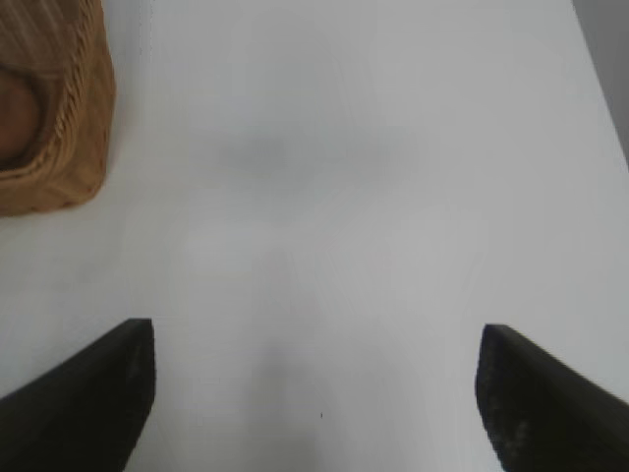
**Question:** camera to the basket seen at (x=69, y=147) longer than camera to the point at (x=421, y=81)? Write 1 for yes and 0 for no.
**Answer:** 0

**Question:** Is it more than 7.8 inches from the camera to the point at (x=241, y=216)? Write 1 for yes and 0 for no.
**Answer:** 1

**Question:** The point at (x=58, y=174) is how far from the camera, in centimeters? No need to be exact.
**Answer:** ~33 centimeters

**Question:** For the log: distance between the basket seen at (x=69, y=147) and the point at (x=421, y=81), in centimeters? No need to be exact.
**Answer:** ~28 centimeters

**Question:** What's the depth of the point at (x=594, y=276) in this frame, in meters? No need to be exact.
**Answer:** ~0.35 meters

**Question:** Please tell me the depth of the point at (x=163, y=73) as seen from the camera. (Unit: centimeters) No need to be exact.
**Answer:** ~44 centimeters

